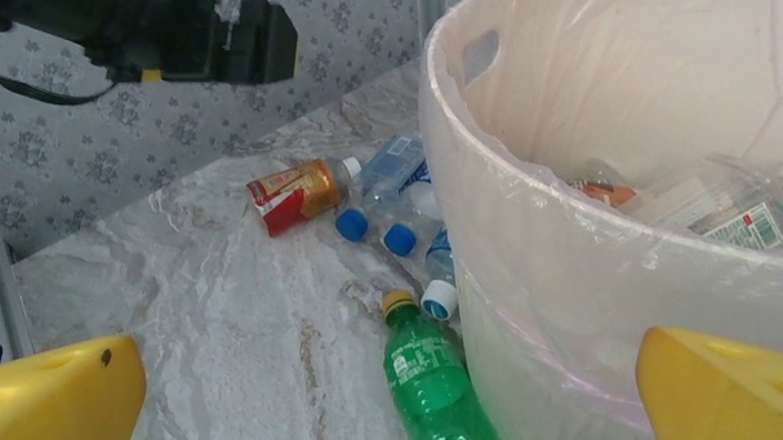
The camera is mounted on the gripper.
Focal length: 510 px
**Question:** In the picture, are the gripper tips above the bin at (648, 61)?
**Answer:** No

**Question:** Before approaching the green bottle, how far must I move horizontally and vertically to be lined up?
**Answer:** Right: 46 millimetres, down: 239 millimetres

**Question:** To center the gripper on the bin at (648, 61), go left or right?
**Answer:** Right

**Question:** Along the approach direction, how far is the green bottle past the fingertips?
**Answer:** Approximately 159 millimetres

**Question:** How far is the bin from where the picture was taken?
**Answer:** Approximately 362 millimetres

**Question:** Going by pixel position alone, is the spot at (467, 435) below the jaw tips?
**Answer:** Yes

